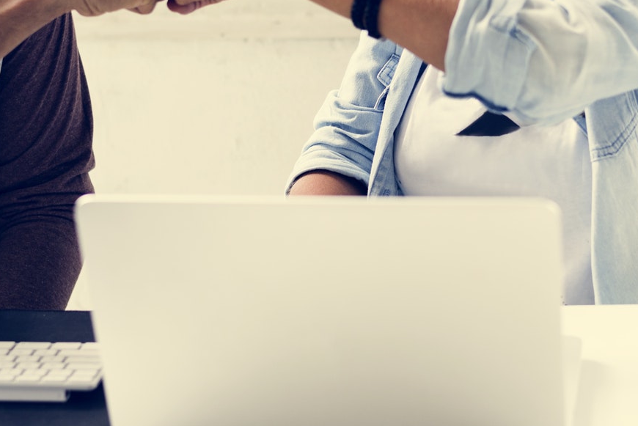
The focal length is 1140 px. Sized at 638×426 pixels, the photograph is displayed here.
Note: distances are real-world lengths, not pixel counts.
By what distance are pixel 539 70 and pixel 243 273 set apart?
0.42 meters

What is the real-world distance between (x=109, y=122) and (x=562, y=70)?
3.90ft

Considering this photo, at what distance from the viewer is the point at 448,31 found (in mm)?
1076

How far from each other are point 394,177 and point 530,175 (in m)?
0.18

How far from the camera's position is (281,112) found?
2.04 meters

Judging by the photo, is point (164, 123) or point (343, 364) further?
point (164, 123)

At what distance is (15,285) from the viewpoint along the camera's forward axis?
141 cm

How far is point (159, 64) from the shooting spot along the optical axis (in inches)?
80.1

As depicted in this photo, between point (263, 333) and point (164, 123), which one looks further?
point (164, 123)

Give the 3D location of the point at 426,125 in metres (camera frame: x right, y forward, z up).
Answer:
(0.13, 1.37, 0.11)

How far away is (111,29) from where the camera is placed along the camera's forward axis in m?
2.03

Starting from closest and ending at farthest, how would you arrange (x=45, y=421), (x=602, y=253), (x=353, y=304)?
1. (x=353, y=304)
2. (x=45, y=421)
3. (x=602, y=253)

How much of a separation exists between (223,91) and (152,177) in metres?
0.21

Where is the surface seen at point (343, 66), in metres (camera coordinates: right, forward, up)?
(0.04, 2.01, 0.26)

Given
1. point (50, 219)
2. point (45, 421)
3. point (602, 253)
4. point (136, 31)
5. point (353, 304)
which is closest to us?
point (353, 304)

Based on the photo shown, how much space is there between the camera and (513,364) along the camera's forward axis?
30.3 inches

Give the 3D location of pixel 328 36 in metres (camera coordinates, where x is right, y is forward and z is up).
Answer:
(0.02, 1.99, 0.31)

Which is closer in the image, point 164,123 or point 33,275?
point 33,275

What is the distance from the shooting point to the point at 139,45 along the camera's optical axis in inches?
80.0

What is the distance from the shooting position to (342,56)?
78.7 inches

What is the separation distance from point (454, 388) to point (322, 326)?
3.9 inches

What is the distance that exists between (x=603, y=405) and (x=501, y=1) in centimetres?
39

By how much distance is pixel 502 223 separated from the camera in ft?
2.39
